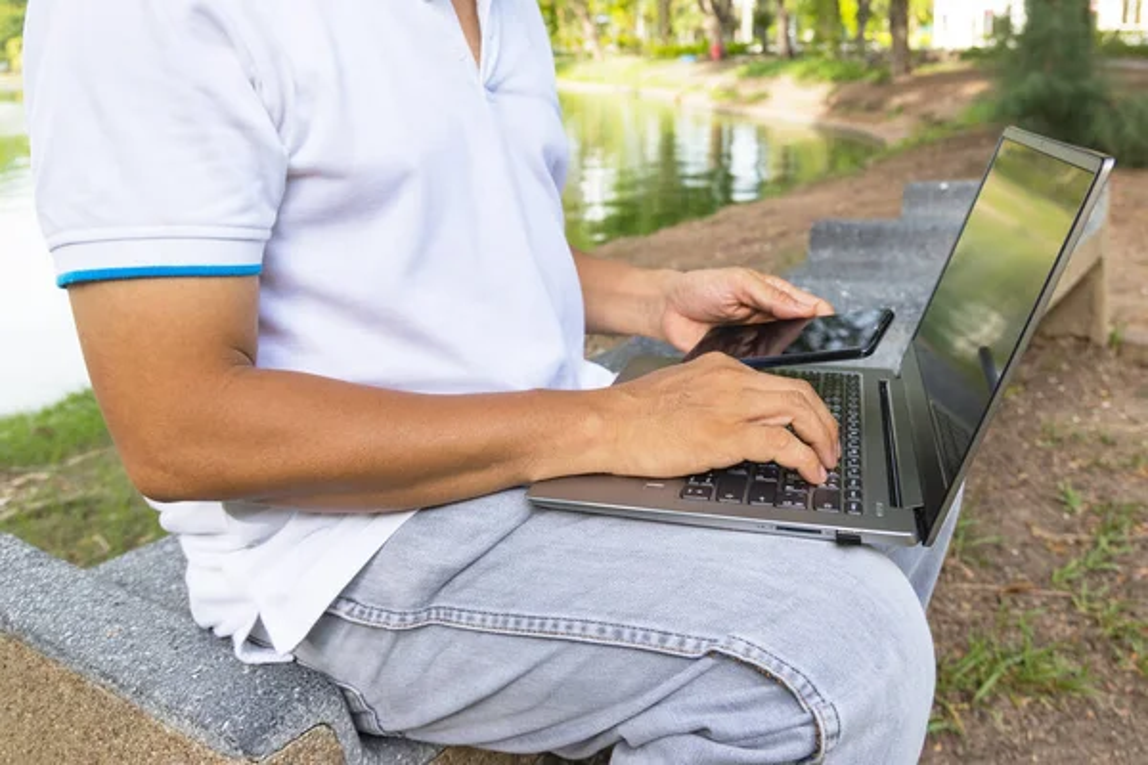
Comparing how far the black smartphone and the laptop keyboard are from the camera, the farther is the black smartphone.
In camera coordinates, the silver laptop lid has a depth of 1.073 m.
